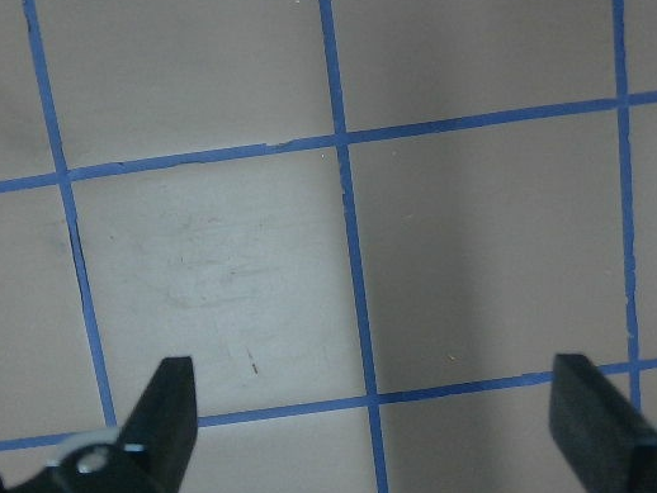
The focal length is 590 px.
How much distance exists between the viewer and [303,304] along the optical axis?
1.737 ft

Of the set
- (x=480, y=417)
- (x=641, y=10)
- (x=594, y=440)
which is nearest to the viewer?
(x=594, y=440)

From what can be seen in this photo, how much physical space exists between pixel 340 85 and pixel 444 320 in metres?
0.226

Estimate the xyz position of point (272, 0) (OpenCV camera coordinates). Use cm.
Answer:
(-4.6, -20.0, 47.5)

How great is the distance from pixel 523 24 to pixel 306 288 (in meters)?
0.288

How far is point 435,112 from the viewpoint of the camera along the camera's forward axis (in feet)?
1.625

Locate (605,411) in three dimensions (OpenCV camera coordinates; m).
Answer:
(0.054, 0.032, 0.116)

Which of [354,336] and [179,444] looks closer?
[179,444]

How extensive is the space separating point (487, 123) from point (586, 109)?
8.5 centimetres

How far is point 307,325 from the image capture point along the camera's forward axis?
0.534 m

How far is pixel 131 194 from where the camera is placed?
1.663 ft

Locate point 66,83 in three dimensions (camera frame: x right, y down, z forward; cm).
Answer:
(-21.7, -13.6, 48.6)

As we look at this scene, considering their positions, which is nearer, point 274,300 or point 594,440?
point 594,440

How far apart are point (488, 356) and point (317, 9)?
1.109 ft

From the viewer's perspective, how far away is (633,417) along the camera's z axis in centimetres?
11.2

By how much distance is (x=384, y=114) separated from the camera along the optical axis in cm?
49.5

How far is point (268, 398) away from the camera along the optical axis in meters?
0.548

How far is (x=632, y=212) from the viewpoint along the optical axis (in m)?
0.516

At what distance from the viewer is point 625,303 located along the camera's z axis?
1.748 ft

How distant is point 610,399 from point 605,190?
1.445ft

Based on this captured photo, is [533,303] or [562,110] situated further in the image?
[533,303]

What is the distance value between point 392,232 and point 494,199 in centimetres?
9.2

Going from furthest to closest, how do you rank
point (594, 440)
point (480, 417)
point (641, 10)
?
point (480, 417), point (641, 10), point (594, 440)
